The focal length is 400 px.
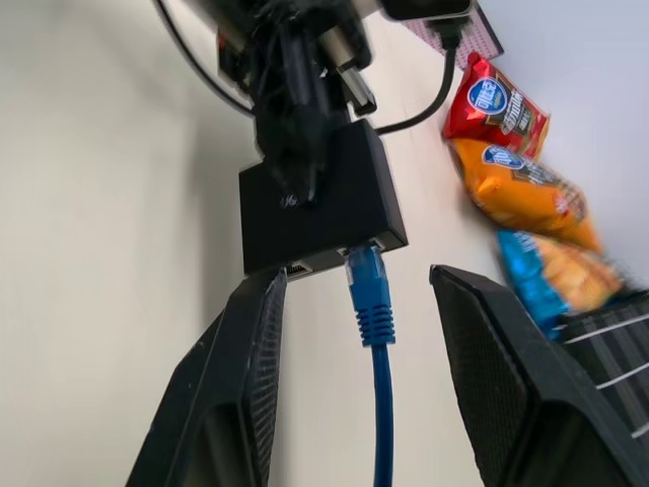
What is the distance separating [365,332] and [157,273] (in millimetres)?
127

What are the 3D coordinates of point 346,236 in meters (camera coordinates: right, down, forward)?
(0.009, -0.002, 0.139)

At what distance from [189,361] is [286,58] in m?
0.118

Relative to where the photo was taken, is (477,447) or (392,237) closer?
(477,447)

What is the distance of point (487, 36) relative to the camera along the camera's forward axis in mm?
827

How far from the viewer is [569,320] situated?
1.110 feet

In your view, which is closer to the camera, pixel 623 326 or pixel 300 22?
pixel 300 22

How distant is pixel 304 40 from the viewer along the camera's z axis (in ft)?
0.505

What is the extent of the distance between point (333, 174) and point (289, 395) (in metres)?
0.131

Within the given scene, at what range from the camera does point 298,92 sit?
14.3cm

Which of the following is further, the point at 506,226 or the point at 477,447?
the point at 506,226

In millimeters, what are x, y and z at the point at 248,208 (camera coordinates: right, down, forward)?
(-29, -14, 166)

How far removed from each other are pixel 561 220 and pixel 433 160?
0.161 meters

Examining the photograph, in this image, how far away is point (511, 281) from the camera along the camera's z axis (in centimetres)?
45.8

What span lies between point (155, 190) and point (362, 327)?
15.8 centimetres

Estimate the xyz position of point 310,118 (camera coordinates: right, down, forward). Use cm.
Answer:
(-0.3, -4.5, 14.4)

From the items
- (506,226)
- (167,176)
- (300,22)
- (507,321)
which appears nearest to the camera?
(507,321)

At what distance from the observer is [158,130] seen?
248 mm

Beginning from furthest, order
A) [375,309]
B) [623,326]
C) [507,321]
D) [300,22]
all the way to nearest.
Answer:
1. [623,326]
2. [300,22]
3. [375,309]
4. [507,321]

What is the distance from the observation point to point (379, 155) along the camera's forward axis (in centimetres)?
15.0

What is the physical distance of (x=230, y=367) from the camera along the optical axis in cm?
6.4

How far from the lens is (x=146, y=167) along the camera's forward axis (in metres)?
0.230

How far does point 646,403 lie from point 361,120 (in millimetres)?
374
